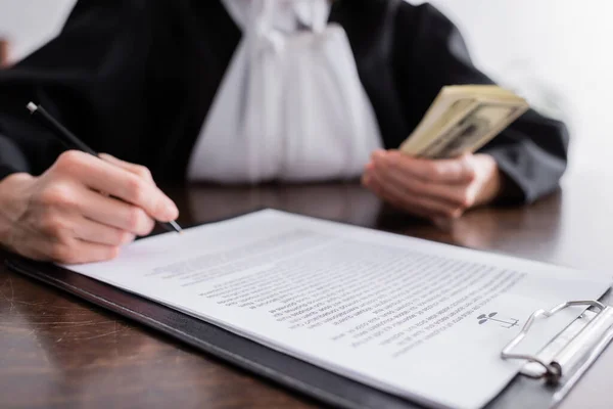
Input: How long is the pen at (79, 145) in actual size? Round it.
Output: around 13 cm
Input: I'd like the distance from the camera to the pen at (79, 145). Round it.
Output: around 57 cm
